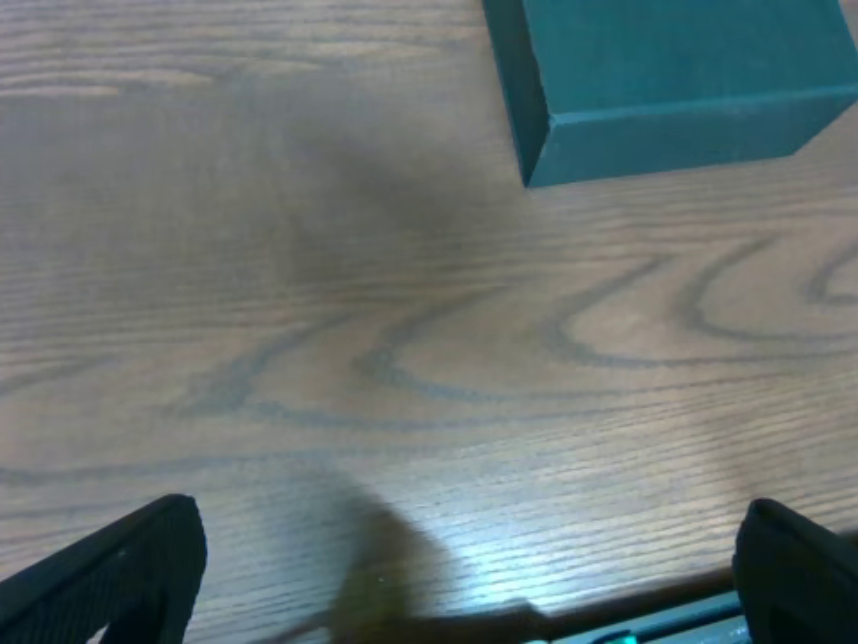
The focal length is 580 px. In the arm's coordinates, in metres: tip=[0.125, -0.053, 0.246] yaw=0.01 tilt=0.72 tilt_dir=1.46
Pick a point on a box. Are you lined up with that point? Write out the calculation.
Box: at (653, 86)
Spot straight below the gripper: (415, 491)
Error right in the picture ≈ 0.124 m
Error up in the picture ≈ 0.224 m
Picture right, in the arm's axes = (cos(yaw), sin(yaw)) = (cos(0.01), sin(0.01)) = (1.000, 0.010)
Picture up, in the arm's axes = (-sin(yaw), cos(yaw)) = (-0.010, 1.000)
Move = error right × picture right + error up × picture up = 0.124 × (1.000, 0.010) + 0.224 × (-0.010, 1.000) = (0.122, 0.225) m
Goal = tip + move = (0.125, -0.053) + (0.122, 0.225) = (0.247, 0.172) m
Distance to move = √(0.122² + 0.225²) = 0.256 m
Lined up (within 0.02 m)? 0.256 ≥ 0.02, so no
